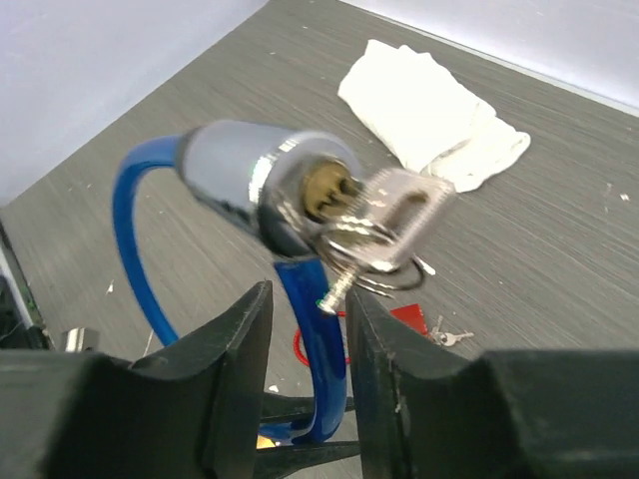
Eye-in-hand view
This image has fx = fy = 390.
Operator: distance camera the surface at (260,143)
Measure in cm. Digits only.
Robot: 8.7
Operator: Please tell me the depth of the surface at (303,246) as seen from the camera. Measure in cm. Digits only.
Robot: 9.2
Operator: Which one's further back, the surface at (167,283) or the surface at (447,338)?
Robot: surface at (167,283)
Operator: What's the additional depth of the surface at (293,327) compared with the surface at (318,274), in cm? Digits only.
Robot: 33.4
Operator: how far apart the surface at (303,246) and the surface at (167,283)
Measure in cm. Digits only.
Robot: 46.1
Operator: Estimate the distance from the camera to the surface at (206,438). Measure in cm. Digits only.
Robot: 6.5
